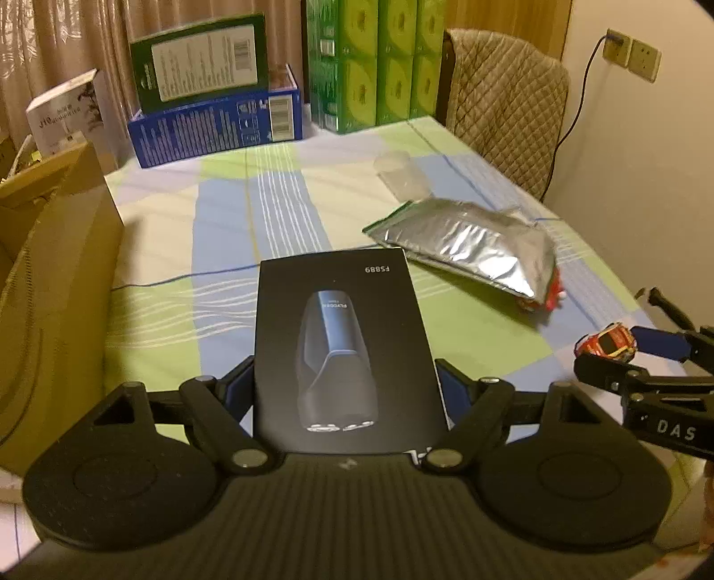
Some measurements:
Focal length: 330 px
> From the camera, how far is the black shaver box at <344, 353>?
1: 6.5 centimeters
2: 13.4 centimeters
2
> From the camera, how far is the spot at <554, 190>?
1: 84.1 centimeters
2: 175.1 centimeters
1
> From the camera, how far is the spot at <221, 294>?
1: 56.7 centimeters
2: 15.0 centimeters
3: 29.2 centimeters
3
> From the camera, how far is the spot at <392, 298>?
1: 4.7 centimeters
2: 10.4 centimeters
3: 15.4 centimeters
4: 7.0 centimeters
3
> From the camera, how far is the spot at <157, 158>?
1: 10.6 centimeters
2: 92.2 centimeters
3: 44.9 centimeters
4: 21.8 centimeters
3
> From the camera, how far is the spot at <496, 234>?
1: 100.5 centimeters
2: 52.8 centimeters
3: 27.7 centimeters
3
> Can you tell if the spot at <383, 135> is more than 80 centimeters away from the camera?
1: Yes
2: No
2
